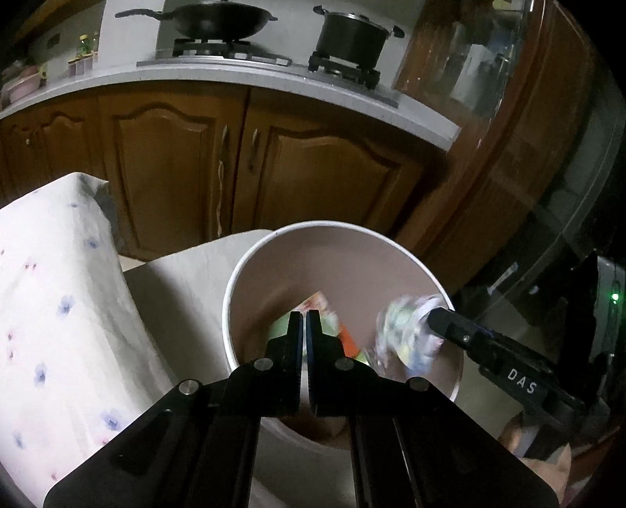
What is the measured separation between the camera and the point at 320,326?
0.104 m

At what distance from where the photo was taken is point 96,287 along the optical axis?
5.70 inches

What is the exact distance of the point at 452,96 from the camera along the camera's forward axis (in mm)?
511

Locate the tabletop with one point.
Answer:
(47, 273)

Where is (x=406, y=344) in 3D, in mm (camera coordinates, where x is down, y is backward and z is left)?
(72, -176, -87)

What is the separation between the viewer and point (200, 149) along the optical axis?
1.686 feet

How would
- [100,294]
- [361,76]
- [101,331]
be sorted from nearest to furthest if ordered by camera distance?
1. [101,331]
2. [100,294]
3. [361,76]

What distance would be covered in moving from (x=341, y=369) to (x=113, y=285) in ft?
0.655

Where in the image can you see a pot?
[352, 33]

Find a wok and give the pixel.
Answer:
(219,21)

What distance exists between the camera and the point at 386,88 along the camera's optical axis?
76.4 centimetres

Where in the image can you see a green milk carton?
(324, 308)

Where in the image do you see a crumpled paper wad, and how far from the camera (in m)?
(407, 338), 0.176 m

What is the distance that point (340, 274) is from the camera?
27.5cm

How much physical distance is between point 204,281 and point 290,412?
0.392 m

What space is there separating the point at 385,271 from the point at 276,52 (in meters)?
0.985

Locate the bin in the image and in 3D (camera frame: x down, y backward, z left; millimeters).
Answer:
(250, 269), at (10, -184, 39)

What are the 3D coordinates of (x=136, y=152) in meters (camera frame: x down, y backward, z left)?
(-0.289, -0.506, 0.453)

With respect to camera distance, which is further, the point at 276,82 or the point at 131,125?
the point at 131,125

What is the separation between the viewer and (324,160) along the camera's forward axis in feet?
1.758

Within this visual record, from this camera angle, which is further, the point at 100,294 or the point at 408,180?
the point at 408,180

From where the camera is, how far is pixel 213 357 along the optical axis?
336 mm

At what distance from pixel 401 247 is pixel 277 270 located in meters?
0.125
